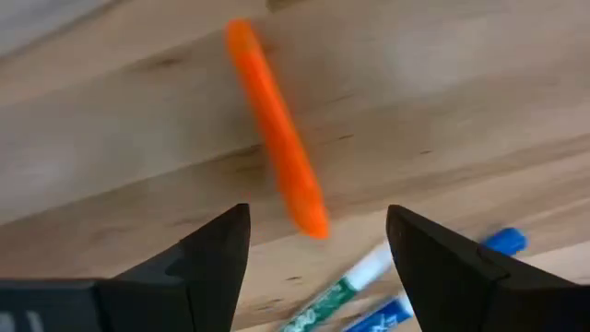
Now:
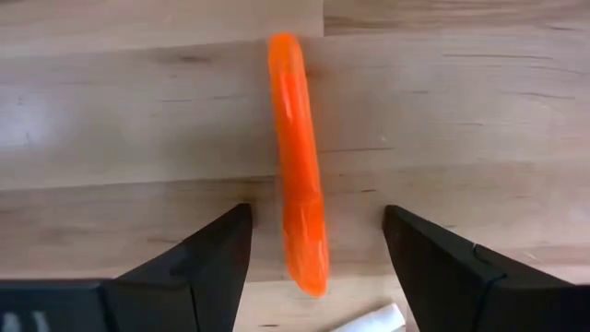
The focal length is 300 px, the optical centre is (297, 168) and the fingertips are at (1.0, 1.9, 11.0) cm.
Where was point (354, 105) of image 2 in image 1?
[311, 67]
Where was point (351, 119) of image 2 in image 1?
[312, 79]
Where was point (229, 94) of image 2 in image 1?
[209, 84]
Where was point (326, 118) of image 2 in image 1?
[293, 83]
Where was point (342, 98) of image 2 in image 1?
[300, 62]
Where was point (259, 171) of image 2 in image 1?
[255, 141]
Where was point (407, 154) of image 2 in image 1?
[366, 98]
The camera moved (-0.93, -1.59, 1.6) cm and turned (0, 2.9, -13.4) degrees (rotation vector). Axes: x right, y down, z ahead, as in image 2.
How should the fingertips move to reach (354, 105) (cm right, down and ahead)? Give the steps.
Match in image 1: (311, 67)
Lens distortion: small
Without the rotation = (311, 67) rotated by (0, -2.9, 13.4) degrees = (319, 72)
Parallax in x = 319 - 354 = -35 px
Pixels from centre = 319 - 297 = 22 px
Depth = (focal length * move right - pixels from centre * move ahead) / parallax = (300 * (-0.93) - 22 * 1.6) / (-35) = (-279 - 35.2) / (-35) = -314.2 / (-35) = 9.0 cm
Right of the camera = (x - centre x) * depth / focal length = (354 - 297) * 9.0 / 300 = 1.7 cm
Down from the camera = (y - centre y) * depth / focal length = (105 - 168) * 9.0 / 300 = -1.9 cm
From the fingertips = (right, down, depth) - fingertips = (1.7, -1.9, 9.0) - (1.0, 1.9, 11.0) = (0.7, -3.8, -2.0) cm
Would the fingertips close on that exact spot? no
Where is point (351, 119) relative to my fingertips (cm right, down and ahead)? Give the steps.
Match in image 1: (312, 79)
Lens distortion: small
Without the rotation = (312, 79) rotated by (0, -2.9, 13.4) degrees = (317, 83)
Parallax in y = 83 - 119 = -36 px
Pixels from centre = 83 - 168 = -85 px
Depth = (focal length * move down - pixels from centre * move ahead) / parallax = (300 * (-1.59) - (-85) * 1.6) / (-36) = (-477 - (-136)) / (-36) = -341 / (-36) = 9.5 cm
Right of the camera = (x - centre x) * depth / focal length = (351 - 297) * 9.5 / 300 = 1.7 cm
Down from the camera = (y - centre y) * depth / focal length = (119 - 168) * 9.5 / 300 = -1.6 cm
From the fingertips = (right, down, depth) - fingertips = (1.7, -1.6, 9.5) - (1.0, 1.9, 11.0) = (0.7, -3.5, -1.5) cm
Would the fingertips close on that exact spot? no
